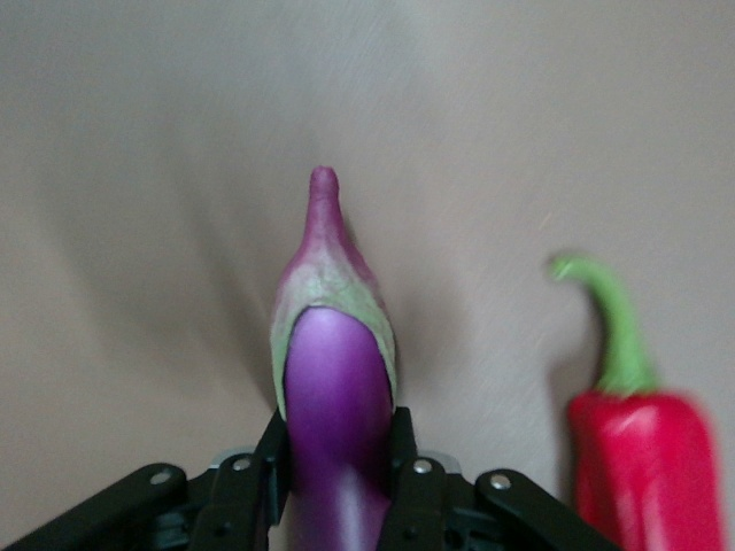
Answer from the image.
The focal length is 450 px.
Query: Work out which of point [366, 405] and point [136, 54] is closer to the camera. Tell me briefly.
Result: It looks like point [366, 405] is nearer.
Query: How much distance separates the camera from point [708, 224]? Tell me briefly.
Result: It's 15.5 centimetres away.
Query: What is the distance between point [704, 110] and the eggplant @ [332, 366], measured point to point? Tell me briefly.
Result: Close to 15.2 centimetres.
